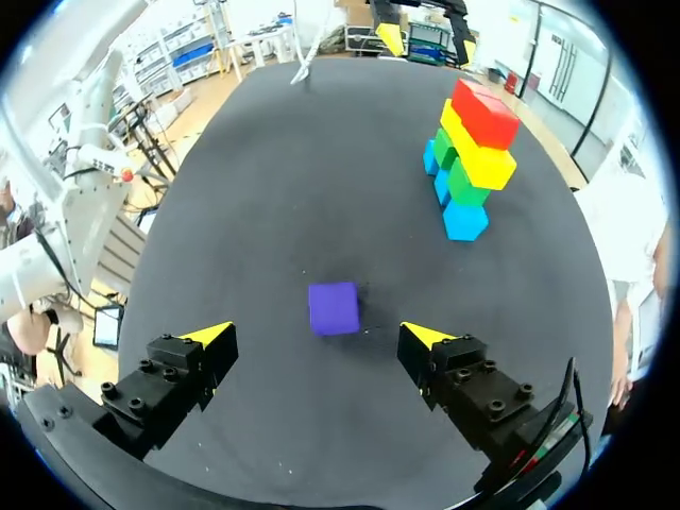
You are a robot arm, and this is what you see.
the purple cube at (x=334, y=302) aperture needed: 2.9 cm
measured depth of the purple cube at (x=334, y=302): 13.2 cm
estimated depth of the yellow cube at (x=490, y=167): 11.7 cm
